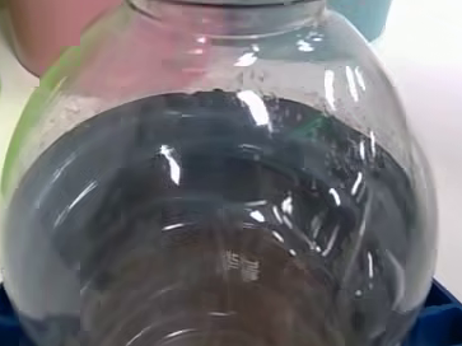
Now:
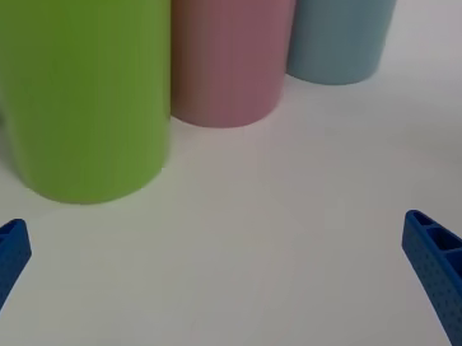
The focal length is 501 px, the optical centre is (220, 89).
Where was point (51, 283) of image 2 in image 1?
out of view
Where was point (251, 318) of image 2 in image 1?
out of view
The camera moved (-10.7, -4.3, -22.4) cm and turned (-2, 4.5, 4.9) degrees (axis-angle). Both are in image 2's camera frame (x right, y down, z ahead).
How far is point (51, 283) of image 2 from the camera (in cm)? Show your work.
Same point in image 1: out of view, so can't triangulate
Depth ≈ 38.1 cm
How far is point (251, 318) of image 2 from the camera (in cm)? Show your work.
Same point in image 1: out of view, so can't triangulate
Depth ≈ 36.1 cm
